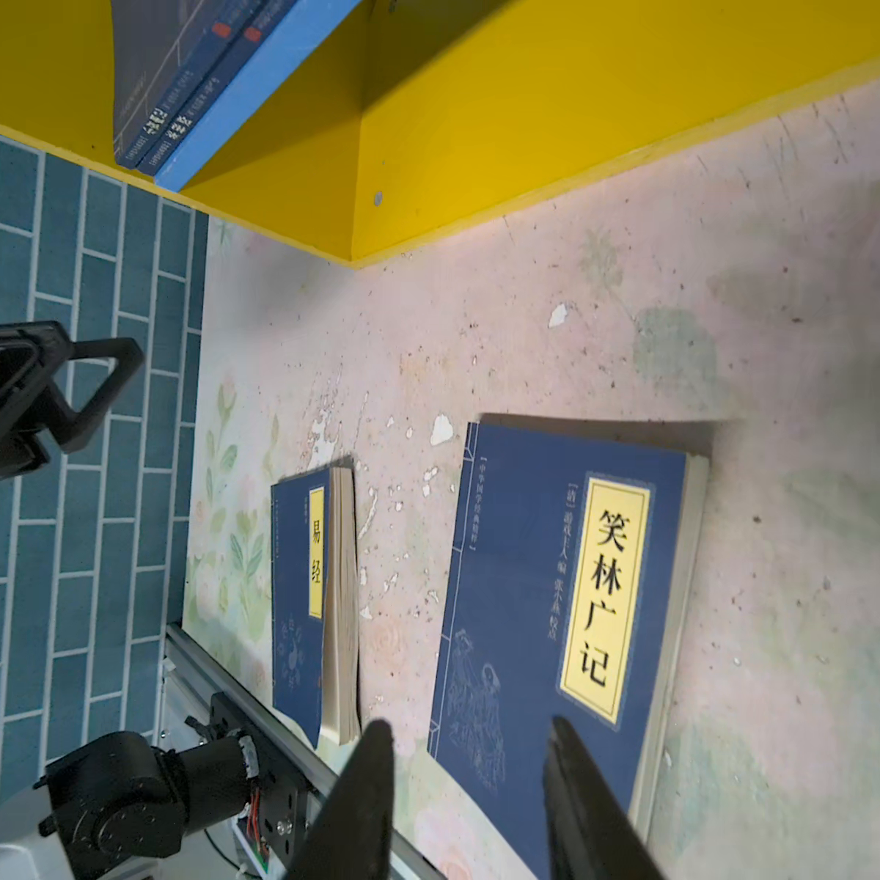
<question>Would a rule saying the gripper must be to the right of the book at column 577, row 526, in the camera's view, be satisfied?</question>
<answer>No</answer>
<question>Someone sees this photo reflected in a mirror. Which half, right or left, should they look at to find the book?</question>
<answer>Left</answer>
